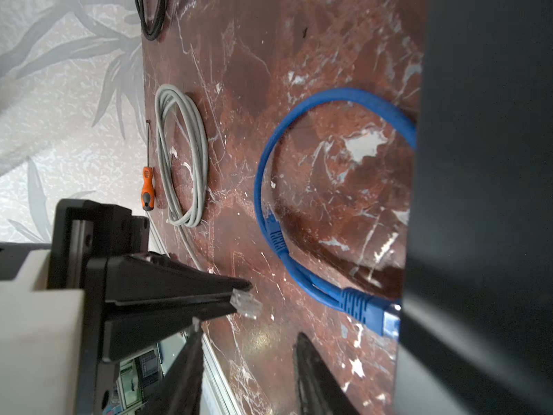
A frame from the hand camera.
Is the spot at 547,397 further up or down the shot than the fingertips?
down
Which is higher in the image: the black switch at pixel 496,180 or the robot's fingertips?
the black switch at pixel 496,180
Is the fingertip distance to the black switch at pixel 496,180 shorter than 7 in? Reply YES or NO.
YES
